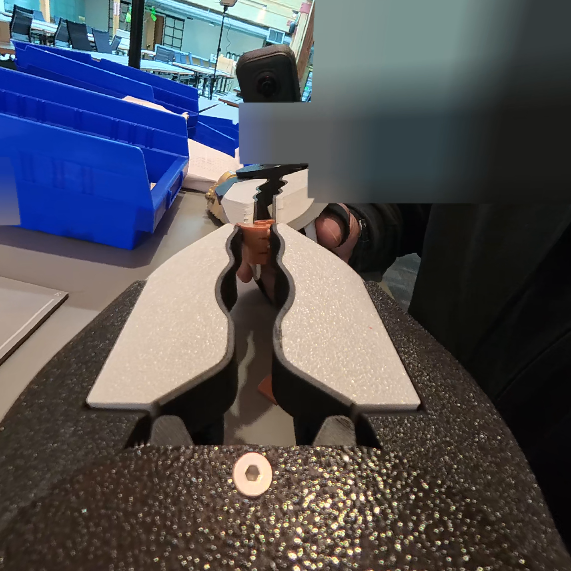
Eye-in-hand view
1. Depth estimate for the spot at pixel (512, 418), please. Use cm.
22
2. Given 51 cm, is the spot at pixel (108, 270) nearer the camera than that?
Yes
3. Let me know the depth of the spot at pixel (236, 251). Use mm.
118
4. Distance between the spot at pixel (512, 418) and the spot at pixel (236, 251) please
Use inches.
8
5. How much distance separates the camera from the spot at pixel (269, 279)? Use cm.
28
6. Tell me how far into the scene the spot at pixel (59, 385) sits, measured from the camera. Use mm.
64
